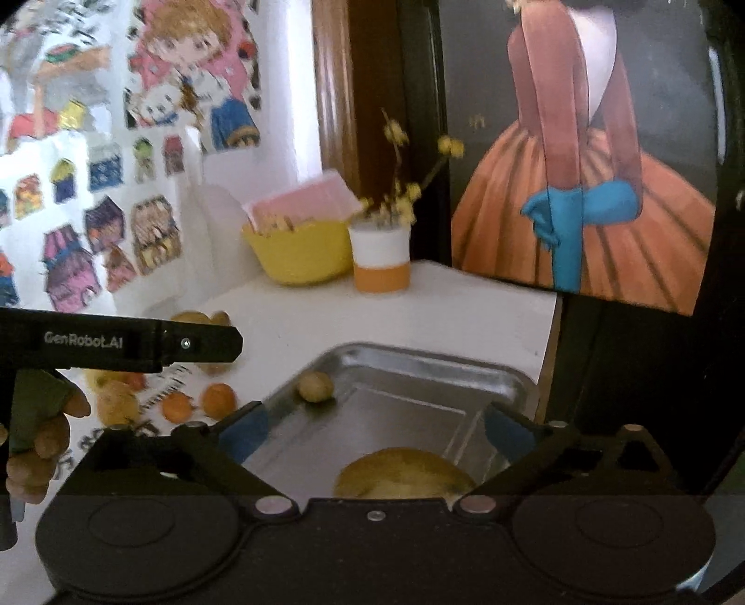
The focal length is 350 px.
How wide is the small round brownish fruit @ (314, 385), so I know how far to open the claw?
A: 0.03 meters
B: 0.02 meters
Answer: A
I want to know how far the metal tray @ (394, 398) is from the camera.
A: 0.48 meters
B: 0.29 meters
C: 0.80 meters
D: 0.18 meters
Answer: B
